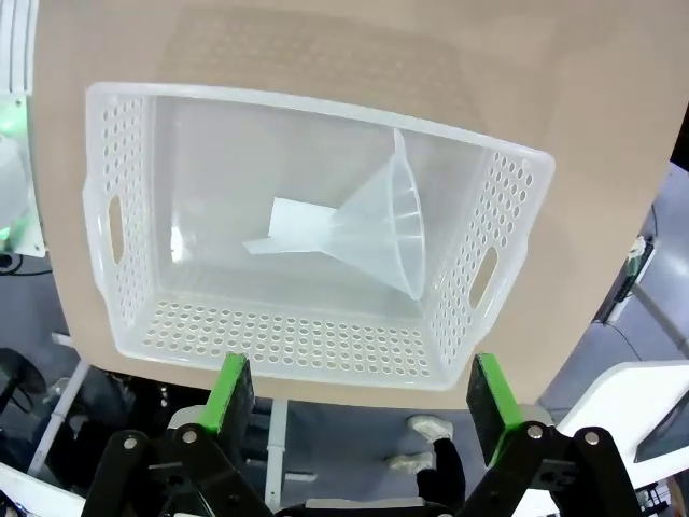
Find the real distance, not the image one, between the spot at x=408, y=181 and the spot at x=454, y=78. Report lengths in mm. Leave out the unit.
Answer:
88
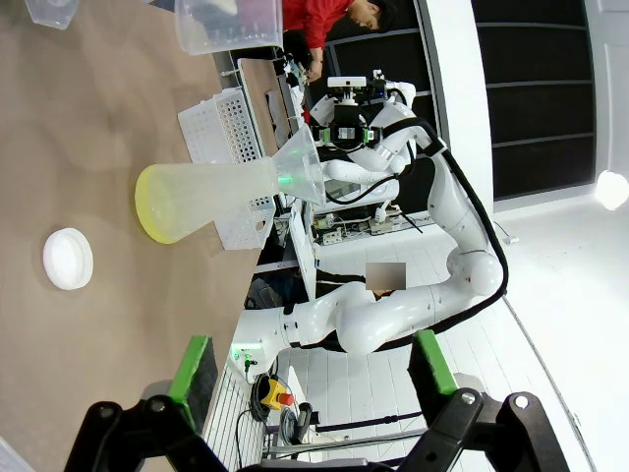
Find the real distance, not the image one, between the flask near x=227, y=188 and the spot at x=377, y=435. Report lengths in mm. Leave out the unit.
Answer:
2786
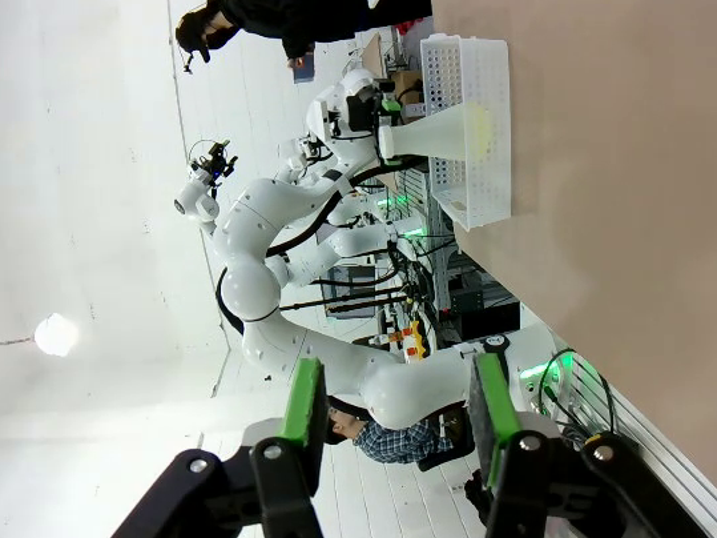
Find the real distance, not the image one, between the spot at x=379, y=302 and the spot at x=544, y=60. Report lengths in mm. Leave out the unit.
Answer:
2295
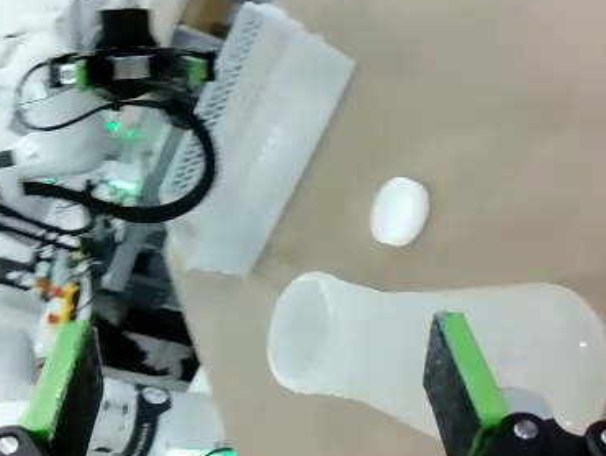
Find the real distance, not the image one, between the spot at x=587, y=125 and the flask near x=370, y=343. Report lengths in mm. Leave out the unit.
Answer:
213
